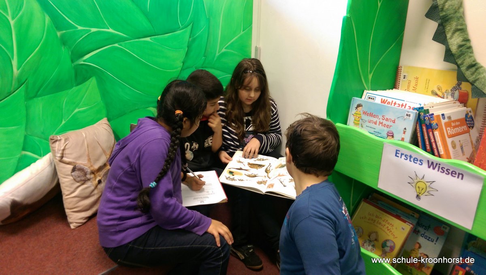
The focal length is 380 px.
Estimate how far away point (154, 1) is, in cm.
159.2
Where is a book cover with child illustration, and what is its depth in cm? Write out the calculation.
Location: (435, 84)
Opposite edges: (396, 73), (477, 99)
Apparent span = √((477 - 396)² + (99 - 73)²) = 85 px
Real span ≈ 28.4 cm
Depth = focal length · real span / apparent span = 380 · 28.4 / 85 = 127.0 cm
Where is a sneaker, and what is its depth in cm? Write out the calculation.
Location: (247, 256)
Opposite edges: (231, 245), (262, 267)
Apparent span = √((262 - 231)² + (267 - 245)²) = 38 px
Real span ≈ 15.7 cm
Depth = focal length · real span / apparent span = 380 · 15.7 / 38 = 157.0 cm
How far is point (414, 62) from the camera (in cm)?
133.4
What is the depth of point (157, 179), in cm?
108.1
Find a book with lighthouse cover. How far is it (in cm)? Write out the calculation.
Location: (382, 119)
Opposite edges: (349, 110), (414, 128)
Apparent span = √((414 - 349)² + (128 - 110)²) = 67 px
Real span ≈ 21.5 cm
Depth = focal length · real span / apparent span = 380 · 21.5 / 67 = 121.9 cm
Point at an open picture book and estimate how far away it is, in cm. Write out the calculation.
Location: (260, 175)
Opposite edges: (226, 167), (294, 184)
Apparent span = √((294 - 226)² + (184 - 167)²) = 70 px
Real span ≈ 26.6 cm
Depth = focal length · real span / apparent span = 380 · 26.6 / 70 = 144.4 cm
